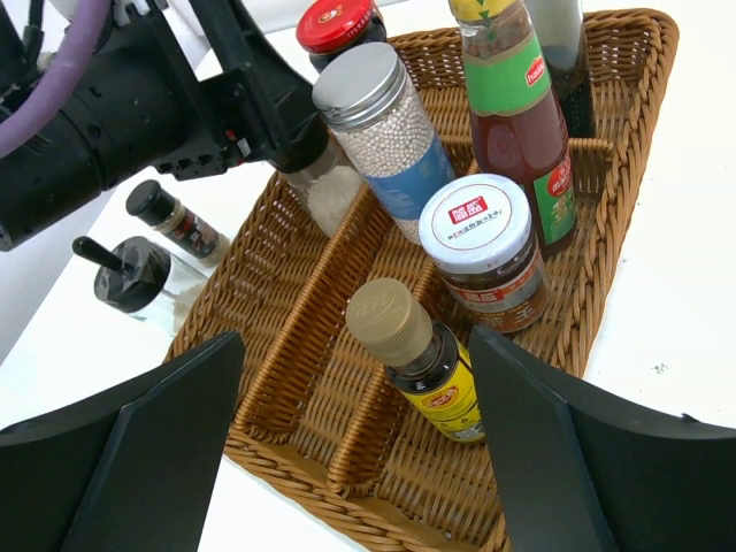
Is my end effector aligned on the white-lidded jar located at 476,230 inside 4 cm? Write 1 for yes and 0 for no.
0
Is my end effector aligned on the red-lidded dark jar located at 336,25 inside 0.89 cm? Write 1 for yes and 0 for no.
0
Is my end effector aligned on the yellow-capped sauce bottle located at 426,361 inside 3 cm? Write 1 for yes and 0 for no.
0
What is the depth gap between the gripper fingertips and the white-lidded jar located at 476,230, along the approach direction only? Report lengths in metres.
Measured along the approach axis, the fingertips are short of the white-lidded jar located at 476,230 by 0.094 m.
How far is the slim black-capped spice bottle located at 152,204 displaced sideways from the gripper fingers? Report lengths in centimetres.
The horizontal offset in the image from the tool tip to the slim black-capped spice bottle located at 152,204 is 19.6 cm to the left.
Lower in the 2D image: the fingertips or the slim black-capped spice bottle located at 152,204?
In the 2D image, the fingertips appear lower than the slim black-capped spice bottle located at 152,204.
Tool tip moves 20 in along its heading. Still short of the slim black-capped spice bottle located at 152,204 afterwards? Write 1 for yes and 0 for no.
0
